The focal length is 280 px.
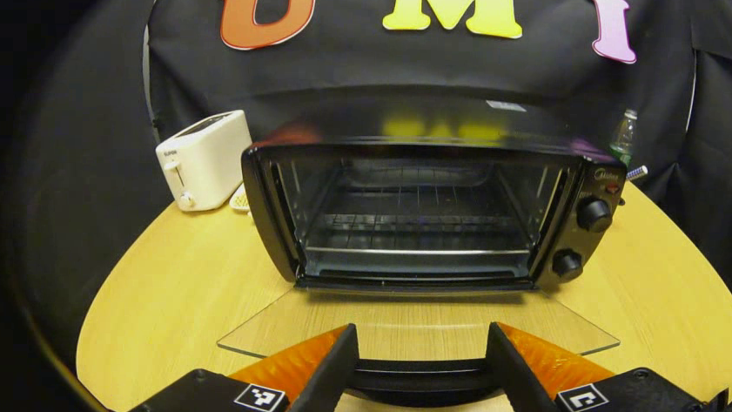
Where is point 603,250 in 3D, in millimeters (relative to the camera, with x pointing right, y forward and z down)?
(322, 274, 68)

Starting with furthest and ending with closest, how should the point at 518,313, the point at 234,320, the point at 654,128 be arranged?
1. the point at 654,128
2. the point at 234,320
3. the point at 518,313

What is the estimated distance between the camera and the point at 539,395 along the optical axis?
0.198ft

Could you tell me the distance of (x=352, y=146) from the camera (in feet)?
0.61

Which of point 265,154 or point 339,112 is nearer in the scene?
point 265,154

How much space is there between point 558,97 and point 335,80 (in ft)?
1.80

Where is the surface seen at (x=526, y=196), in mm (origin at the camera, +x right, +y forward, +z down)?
(162, 249, -13)

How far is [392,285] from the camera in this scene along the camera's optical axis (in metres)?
0.26

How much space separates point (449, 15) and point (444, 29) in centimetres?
4.5

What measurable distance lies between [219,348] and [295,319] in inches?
3.91

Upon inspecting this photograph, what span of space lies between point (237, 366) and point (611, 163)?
1.295 feet

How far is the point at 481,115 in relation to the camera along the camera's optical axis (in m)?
0.24

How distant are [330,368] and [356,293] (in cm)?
17.4

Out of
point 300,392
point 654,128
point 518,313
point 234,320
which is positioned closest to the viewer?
point 300,392

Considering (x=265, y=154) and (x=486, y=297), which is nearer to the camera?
(x=265, y=154)

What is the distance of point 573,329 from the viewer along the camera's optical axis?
194mm

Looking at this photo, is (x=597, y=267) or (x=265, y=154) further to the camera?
(x=597, y=267)

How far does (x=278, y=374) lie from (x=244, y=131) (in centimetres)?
55.9

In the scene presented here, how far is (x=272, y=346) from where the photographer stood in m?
0.23

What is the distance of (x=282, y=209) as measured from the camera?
23.5 centimetres

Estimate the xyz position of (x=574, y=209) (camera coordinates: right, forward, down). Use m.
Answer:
(0.166, 0.179, 0.001)

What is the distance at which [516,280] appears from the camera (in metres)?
0.24

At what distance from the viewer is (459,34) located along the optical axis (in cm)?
49.5
